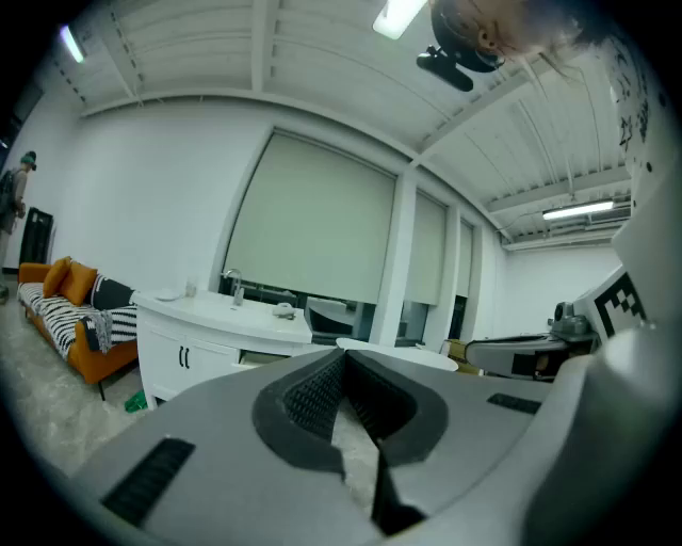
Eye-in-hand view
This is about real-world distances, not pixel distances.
**What distance is there between the spot at pixel [352, 321] and the spot at pixel [394, 203]?**
1.69 m.

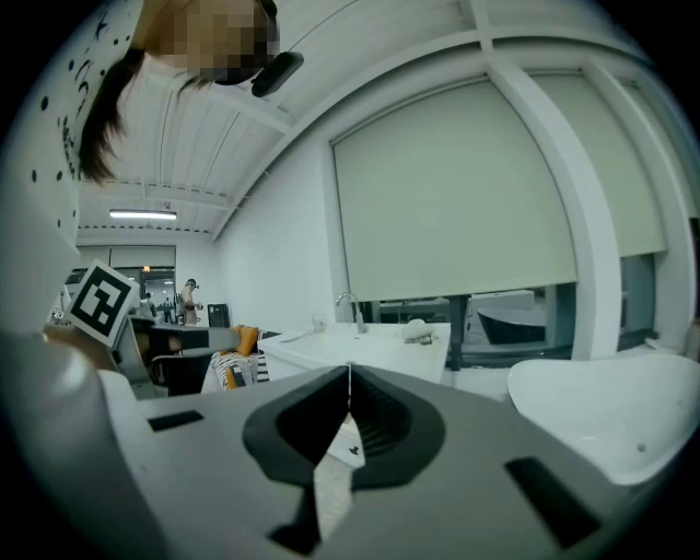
**What distance is there between the spot at pixel [200, 234] and the spot at pixel [232, 176]?**
2.34 m.

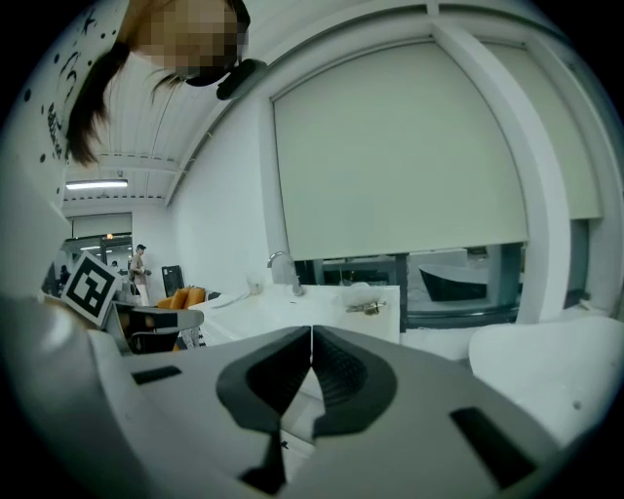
**What distance is there between the spot at pixel [408, 233] and the spot at pixel [295, 128]?**
1.10 m.

